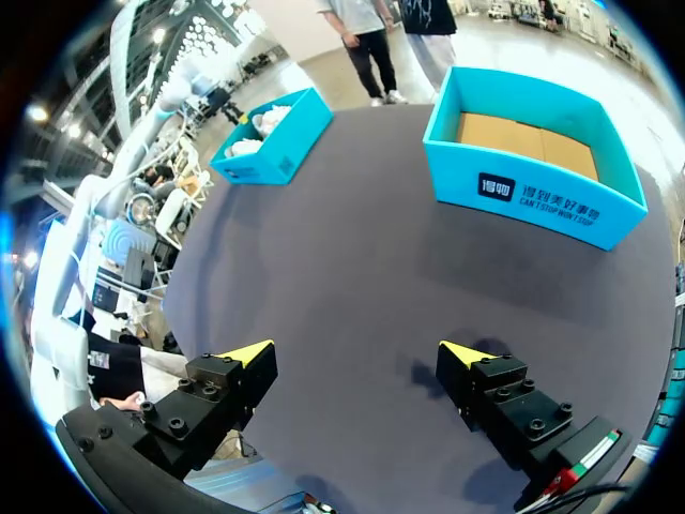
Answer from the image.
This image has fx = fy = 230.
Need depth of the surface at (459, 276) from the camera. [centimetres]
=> 32.5
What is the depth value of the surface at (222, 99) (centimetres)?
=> 50.9
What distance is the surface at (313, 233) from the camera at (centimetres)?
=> 47.6
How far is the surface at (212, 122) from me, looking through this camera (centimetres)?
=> 505.1
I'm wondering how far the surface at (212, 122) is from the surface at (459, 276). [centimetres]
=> 813.6
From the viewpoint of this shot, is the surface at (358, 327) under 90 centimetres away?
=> Yep
